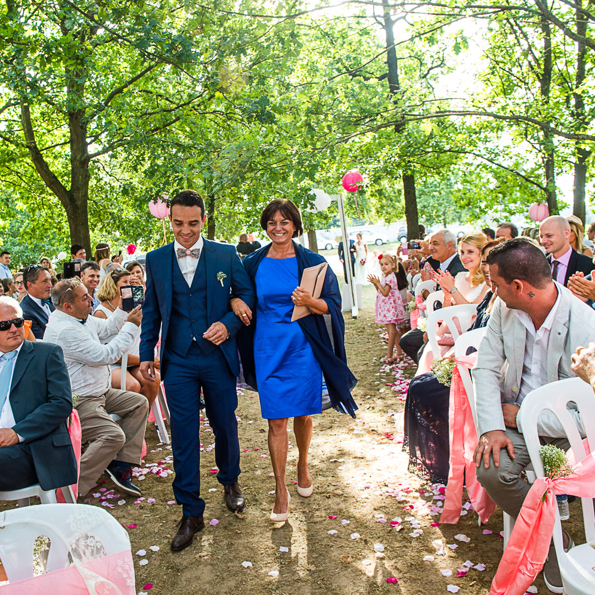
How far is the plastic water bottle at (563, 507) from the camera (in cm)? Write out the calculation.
Edges: (561, 494), (563, 520)
Physical size ≈ 13.4 cm
Apparent size = √((563 − 561)² + (520 − 494)²) = 26 px
Focal length ≈ 570 px
Distance = focal length × physical size / apparent size = 570 × 13.4 / 26 = 293.8 cm
